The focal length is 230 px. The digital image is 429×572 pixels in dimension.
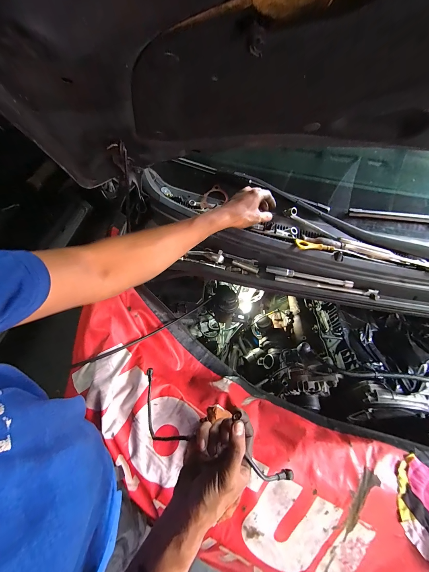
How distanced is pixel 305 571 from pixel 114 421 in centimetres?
46.5

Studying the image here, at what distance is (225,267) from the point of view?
55.0cm

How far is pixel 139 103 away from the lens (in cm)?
26.6

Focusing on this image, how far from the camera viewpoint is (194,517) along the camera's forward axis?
0.883 feet

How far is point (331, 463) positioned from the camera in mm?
472

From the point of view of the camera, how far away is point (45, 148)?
304 millimetres

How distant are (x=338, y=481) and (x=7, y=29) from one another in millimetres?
723

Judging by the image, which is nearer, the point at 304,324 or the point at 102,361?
the point at 102,361

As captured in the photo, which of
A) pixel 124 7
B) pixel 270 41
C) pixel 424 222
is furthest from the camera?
pixel 424 222

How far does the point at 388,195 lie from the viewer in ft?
2.023

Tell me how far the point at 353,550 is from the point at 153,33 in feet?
2.617

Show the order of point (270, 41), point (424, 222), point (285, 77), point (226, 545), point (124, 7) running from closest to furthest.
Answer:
point (124, 7)
point (270, 41)
point (285, 77)
point (226, 545)
point (424, 222)

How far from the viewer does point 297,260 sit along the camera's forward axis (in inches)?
20.80

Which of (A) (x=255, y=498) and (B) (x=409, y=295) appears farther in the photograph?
(B) (x=409, y=295)

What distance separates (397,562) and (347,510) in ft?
0.408

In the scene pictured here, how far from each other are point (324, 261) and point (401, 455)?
443mm

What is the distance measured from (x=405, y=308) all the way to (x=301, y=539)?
523 millimetres

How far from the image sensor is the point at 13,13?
115mm

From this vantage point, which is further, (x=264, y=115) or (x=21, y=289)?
(x=264, y=115)

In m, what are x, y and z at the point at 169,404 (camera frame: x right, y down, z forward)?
(-0.103, 0.270, 0.521)

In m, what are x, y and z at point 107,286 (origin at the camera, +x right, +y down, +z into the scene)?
(-0.168, 0.000, 0.356)

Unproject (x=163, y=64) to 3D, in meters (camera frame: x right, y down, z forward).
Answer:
(-0.045, -0.199, 0.202)

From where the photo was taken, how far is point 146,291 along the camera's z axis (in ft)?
2.128
